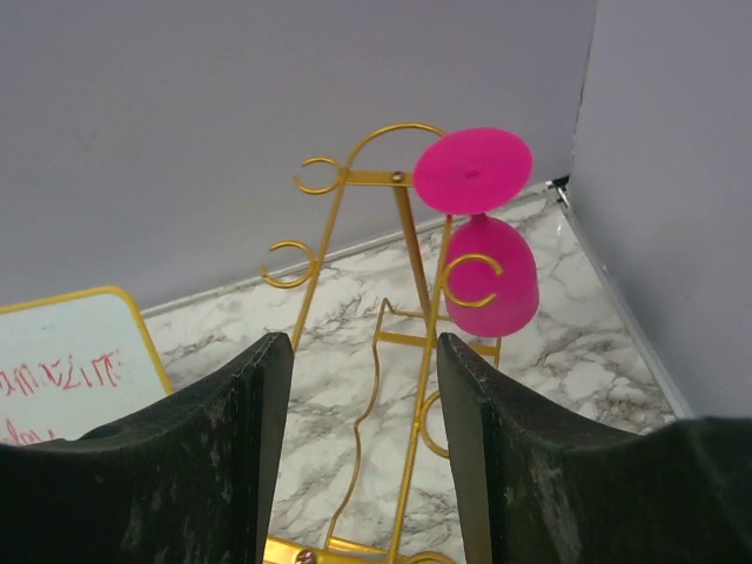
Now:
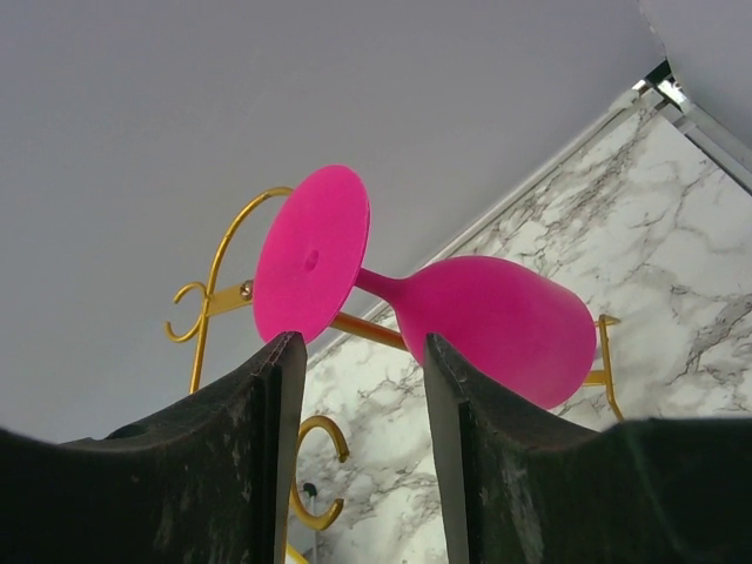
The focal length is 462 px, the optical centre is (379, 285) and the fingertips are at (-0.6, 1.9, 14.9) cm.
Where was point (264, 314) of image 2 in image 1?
[426, 192]
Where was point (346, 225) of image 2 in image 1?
[509, 164]
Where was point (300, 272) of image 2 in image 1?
[461, 178]
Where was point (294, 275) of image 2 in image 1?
[455, 179]
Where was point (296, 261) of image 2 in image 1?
[457, 171]
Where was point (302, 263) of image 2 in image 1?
[463, 174]
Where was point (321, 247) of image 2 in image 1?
[483, 170]
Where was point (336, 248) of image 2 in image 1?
[499, 174]
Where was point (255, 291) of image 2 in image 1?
[414, 179]
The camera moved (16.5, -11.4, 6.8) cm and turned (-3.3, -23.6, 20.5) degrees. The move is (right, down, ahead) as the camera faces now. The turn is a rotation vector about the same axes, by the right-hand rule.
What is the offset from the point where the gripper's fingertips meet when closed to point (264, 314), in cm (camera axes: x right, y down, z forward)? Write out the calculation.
In image 1: (426, 192)
Lens distortion: small
Without the rotation = (426, 192) rotated by (3.3, 23.6, -20.5) degrees = (588, 102)
Disparity in x = 588 − 264 = 324 px
Pixels from centre = 588 − 379 = 209 px
Depth = (focal length × move right − pixels from centre × move ahead) ÷ disparity = (462 × 16.5 − 209 × 6.8) ÷ 324 = (7623 − 1421.2) ÷ 324 = 6201.8 ÷ 324 = 19.1 cm
Right of the camera = (x − centre x) × depth ÷ focal length = (264 − 379) × 19.1 ÷ 462 = -4.8 cm
Down from the camera = (y − centre y) × depth ÷ focal length = (314 − 285) × 19.1 ÷ 462 = 1.2 cm
From the fingertips = (right, down, depth) − fingertips = (-4.8, 1.2, 19.1) − (-0.6, 1.9, 14.9) = (-4.2, -0.7, 4.2) cm
Would the fingertips close on that exact spot? no
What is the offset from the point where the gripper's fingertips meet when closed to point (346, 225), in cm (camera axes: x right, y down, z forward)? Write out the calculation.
In image 1: (509, 164)
Lens distortion: small
Without the rotation = (509, 164) rotated by (3.3, 23.6, -20.5) degrees = (682, 19)
Disparity in x = 682 − 346 = 336 px
Pixels from centre = 682 − 379 = 303 px
Depth = (focal length × move right − pixels from centre × move ahead) ÷ disparity = (462 × 16.5 − 303 × 6.8) ÷ 336 = (7623 − 2060.4) ÷ 336 = 5562.6 ÷ 336 = 16.6 cm
Right of the camera = (x − centre x) × depth ÷ focal length = (346 − 379) × 16.6 ÷ 462 = -1.2 cm
Down from the camera = (y − centre y) × depth ÷ focal length = (225 − 285) × 16.6 ÷ 462 = -2.2 cm
From the fingertips = (right, down, depth) − fingertips = (-1.2, -2.2, 16.6) − (-0.6, 1.9, 14.9) = (-0.6, -4.1, 1.7) cm
Would the fingertips close on that exact spot? no
